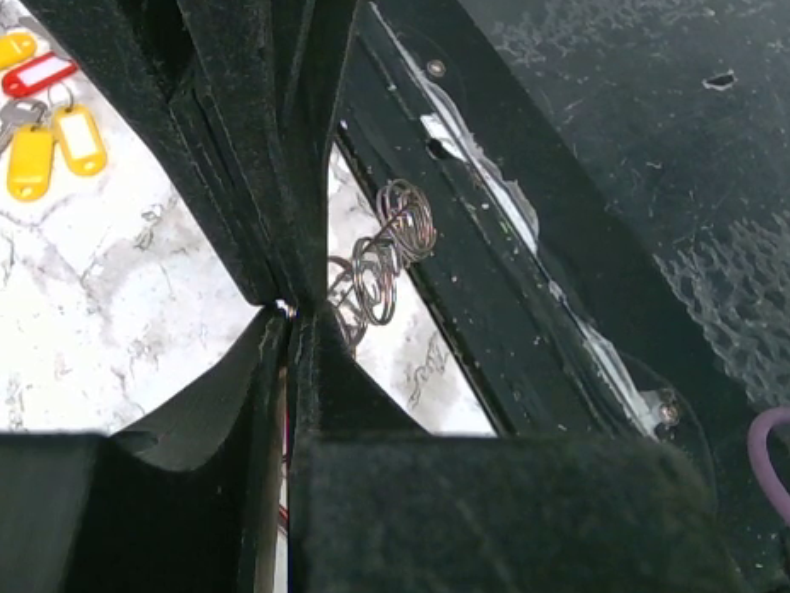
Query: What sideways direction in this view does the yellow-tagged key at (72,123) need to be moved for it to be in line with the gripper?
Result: Right.
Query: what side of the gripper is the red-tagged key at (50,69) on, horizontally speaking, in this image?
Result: Left.
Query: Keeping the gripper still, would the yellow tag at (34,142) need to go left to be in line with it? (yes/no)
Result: No.
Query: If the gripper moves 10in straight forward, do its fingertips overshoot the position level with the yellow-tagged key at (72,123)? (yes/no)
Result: Yes.
